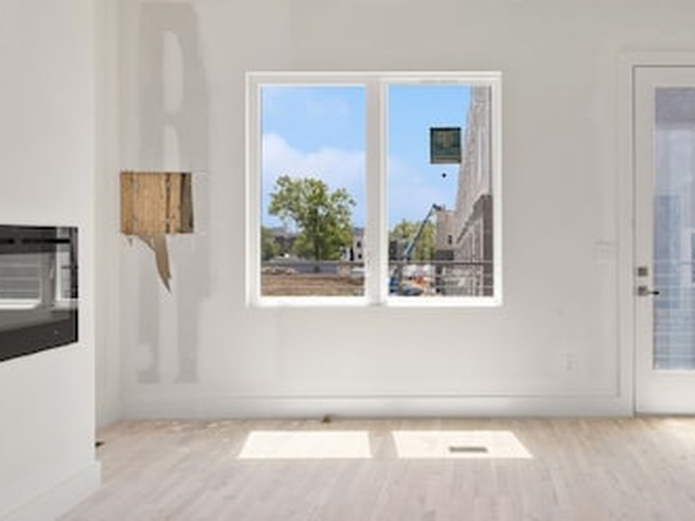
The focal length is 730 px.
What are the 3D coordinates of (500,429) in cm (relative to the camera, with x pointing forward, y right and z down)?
(421, 91, 100)

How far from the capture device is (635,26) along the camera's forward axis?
4.30 meters

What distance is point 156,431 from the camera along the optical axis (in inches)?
178

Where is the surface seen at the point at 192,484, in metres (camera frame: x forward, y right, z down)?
(3.56, -0.69, 1.03)

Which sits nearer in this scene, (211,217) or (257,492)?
(257,492)

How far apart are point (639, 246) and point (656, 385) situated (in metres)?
0.89

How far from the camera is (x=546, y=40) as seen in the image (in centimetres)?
440

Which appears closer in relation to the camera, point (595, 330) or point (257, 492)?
point (257, 492)

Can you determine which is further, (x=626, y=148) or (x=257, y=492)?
(x=626, y=148)

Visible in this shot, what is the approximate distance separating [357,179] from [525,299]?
52.2 inches

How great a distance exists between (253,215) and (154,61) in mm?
1121

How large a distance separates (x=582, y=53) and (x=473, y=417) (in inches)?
94.0

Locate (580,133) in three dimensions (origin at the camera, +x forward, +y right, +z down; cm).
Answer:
(437, 146, -80)

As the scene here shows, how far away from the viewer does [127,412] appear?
485cm

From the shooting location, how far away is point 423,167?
15.3ft

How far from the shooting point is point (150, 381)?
4.84 meters

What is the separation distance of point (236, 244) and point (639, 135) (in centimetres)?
263

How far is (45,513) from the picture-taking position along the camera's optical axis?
3.15 meters

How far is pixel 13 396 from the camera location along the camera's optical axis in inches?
118

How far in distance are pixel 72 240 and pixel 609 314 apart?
300cm

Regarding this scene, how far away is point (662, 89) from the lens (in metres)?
4.29
